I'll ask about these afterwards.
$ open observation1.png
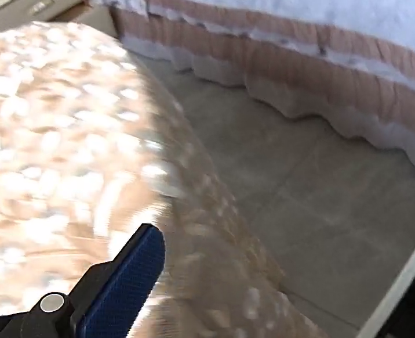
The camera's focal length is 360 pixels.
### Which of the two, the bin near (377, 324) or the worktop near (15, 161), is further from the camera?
the bin

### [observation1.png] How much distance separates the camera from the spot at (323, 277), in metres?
0.658 m

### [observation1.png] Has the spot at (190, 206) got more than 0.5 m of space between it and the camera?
no

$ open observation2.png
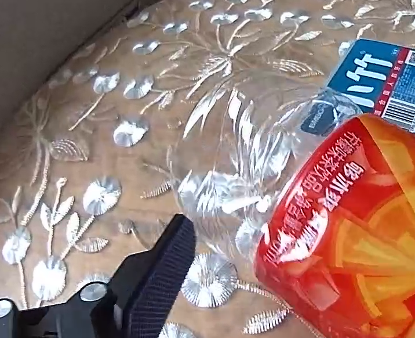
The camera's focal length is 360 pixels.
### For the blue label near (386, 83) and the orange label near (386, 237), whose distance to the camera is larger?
the blue label

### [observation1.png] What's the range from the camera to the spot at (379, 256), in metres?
0.646 m

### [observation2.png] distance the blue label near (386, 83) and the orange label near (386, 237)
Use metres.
0.094 m

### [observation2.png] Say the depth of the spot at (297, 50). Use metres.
0.223 m

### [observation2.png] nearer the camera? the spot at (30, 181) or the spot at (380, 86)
the spot at (380, 86)

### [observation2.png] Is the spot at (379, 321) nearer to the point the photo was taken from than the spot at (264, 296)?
yes

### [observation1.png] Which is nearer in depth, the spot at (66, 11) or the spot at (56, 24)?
the spot at (56, 24)

